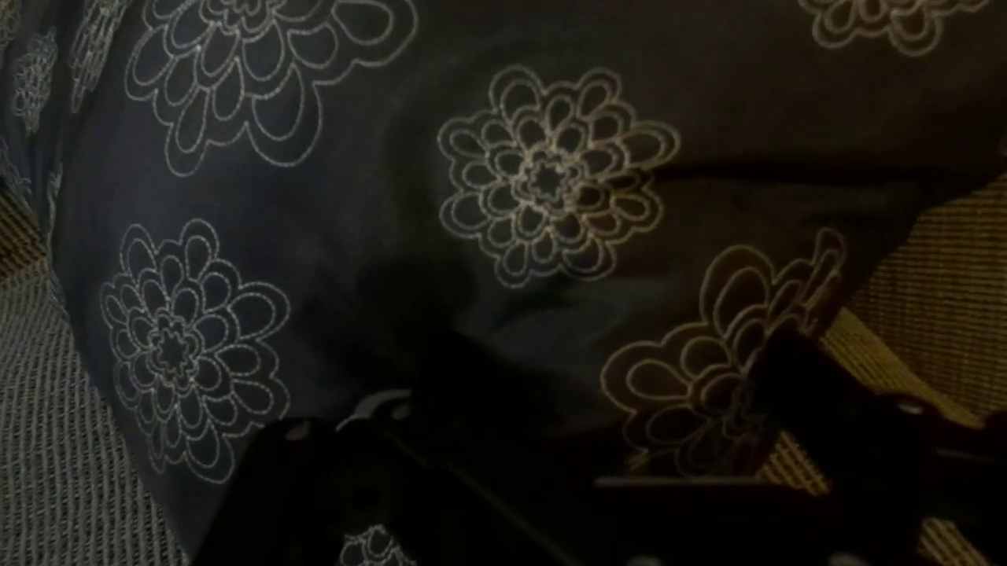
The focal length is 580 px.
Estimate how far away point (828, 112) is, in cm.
12.4
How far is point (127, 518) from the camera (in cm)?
25.2
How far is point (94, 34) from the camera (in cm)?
22.3
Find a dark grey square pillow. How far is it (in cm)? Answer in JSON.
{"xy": [551, 174], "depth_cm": 12.5}
